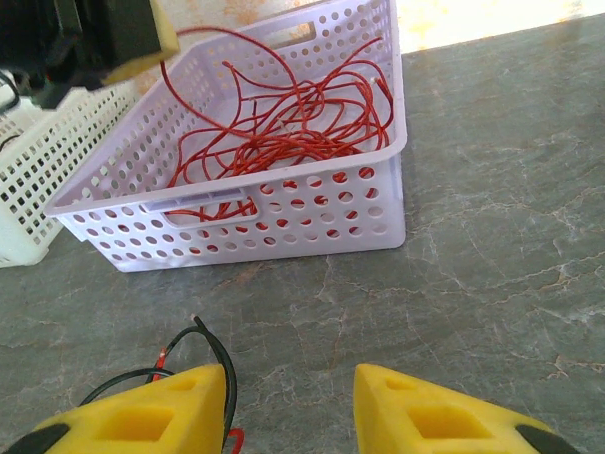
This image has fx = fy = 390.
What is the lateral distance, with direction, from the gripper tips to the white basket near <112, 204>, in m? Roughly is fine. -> left 0.11m
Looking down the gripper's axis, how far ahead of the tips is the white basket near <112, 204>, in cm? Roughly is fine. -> approximately 17cm
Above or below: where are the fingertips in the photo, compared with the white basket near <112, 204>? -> below
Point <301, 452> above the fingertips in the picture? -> no
